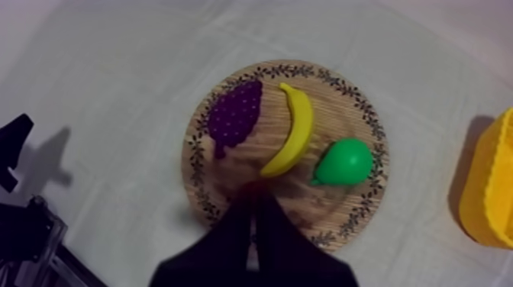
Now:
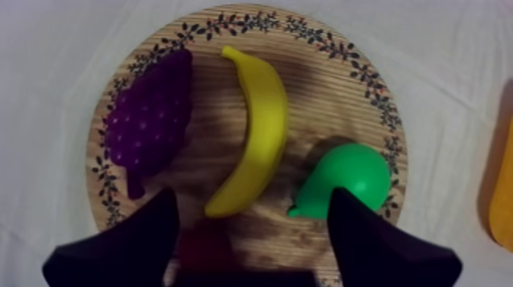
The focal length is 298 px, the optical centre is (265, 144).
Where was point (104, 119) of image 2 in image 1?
[202, 114]
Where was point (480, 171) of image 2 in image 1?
[449, 177]
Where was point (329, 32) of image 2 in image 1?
[343, 80]
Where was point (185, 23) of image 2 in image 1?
[259, 66]
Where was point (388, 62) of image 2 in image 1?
[380, 100]
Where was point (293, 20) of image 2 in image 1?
[322, 72]
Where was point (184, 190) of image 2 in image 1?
[247, 162]
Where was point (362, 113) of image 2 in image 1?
[360, 128]
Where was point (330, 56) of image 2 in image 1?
[343, 94]
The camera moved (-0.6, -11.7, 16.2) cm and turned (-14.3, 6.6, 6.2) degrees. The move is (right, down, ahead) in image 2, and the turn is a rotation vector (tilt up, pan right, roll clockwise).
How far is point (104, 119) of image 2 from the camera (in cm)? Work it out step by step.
In image 1: (202, 114)
Lens distortion: too large to triangulate
Estimated depth ≈ 24.9 cm
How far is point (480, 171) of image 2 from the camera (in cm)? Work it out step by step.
In image 1: (449, 177)
Lens distortion: too large to triangulate
Estimated depth ≈ 28.7 cm
